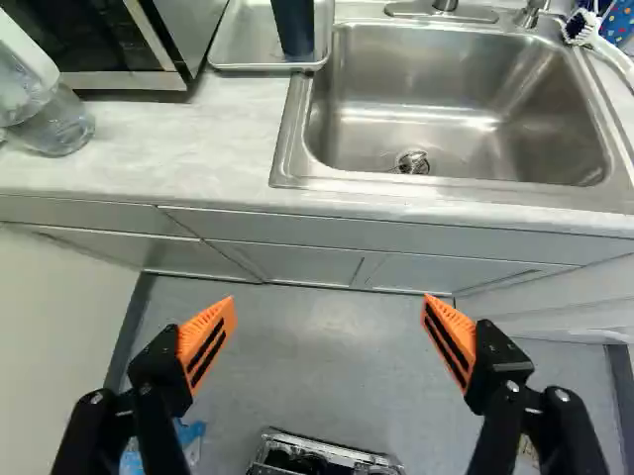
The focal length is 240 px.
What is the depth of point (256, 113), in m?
0.43
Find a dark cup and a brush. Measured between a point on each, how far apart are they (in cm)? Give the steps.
Dark cup: pixel (294, 23), depth ≈ 42.8 cm
Brush: pixel (581, 27), depth ≈ 45.5 cm
Difference in the image plane ≈ 58.7 cm
Depth difference = 45.5 − 42.8 = 2.7 cm
Total distance = √(difference in the image plane² + depth difference²) = √(58.7² + 2.7²) = 58.8 cm
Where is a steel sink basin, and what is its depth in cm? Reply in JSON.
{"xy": [427, 88], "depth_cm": 63.4}
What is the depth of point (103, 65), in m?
0.38
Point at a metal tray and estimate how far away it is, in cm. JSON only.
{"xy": [233, 45], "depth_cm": 48.0}
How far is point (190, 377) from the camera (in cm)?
12.4
